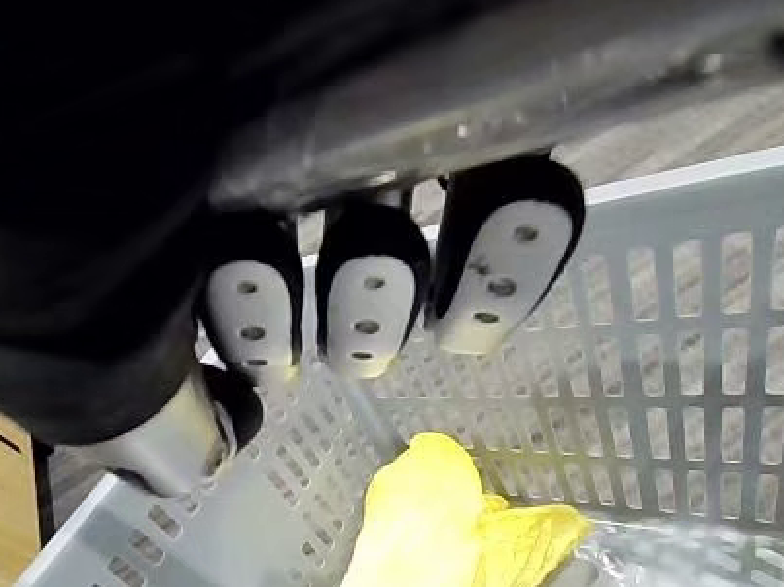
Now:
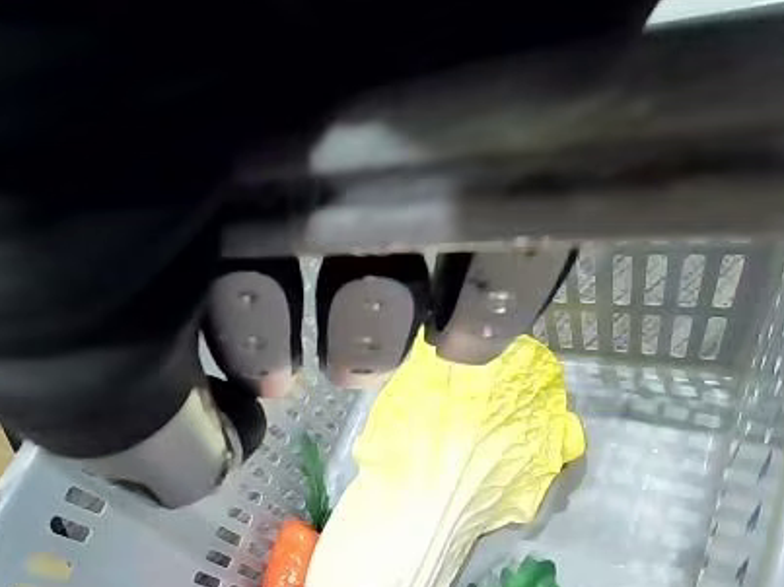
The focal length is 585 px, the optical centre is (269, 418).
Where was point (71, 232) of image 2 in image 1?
on the gripper
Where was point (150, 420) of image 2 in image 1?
on the gripper
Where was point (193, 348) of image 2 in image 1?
on the gripper
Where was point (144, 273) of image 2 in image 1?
on the gripper
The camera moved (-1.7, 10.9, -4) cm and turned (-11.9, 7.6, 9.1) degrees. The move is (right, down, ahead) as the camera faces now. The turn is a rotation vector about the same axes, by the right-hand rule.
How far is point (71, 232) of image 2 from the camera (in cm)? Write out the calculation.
In image 1: it moves with the camera, so can't triangulate
Estimated depth ≈ 5.6 cm
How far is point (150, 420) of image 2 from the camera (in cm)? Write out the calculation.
In image 1: it moves with the camera, so can't triangulate
Estimated depth ≈ 8.3 cm
